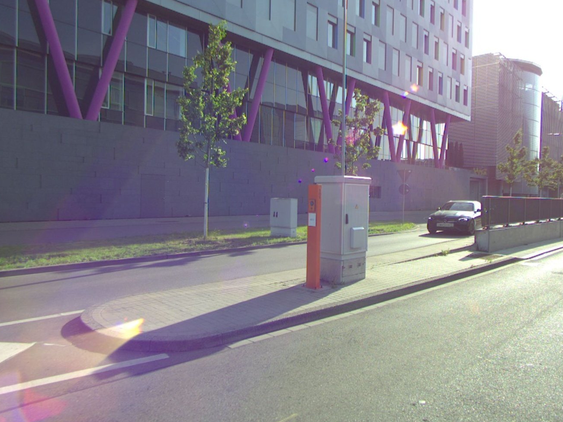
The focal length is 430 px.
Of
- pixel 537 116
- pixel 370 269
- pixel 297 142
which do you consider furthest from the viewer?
pixel 537 116

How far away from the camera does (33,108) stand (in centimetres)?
2030

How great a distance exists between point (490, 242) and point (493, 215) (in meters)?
1.11

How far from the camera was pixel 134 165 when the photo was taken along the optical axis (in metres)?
23.2

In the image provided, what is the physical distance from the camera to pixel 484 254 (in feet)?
37.9

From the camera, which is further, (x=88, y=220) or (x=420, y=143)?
(x=420, y=143)

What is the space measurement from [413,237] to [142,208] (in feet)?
47.8

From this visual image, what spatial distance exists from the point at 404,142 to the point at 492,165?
2593 centimetres

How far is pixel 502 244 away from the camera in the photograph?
45.7ft

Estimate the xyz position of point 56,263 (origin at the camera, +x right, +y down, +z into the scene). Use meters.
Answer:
(-4.79, 1.07, 9.00)

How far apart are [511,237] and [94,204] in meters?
18.7

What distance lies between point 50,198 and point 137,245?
34.2 feet

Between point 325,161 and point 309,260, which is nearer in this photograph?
point 309,260

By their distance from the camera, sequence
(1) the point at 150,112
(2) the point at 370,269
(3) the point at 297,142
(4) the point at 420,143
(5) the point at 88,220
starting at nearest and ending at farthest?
(2) the point at 370,269
(5) the point at 88,220
(1) the point at 150,112
(3) the point at 297,142
(4) the point at 420,143

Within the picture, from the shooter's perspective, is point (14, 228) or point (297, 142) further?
point (297, 142)

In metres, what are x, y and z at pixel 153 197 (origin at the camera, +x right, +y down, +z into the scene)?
(-7.28, -0.76, 24.11)

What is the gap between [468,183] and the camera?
194 feet

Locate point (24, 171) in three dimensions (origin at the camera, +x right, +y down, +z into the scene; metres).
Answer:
(-11.80, -1.75, 19.26)

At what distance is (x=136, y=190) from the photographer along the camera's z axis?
23350 mm

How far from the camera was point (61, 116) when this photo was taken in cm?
2032

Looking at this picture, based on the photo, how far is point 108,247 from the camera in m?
12.0

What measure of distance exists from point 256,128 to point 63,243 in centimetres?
2101

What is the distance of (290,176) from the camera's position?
1280 inches
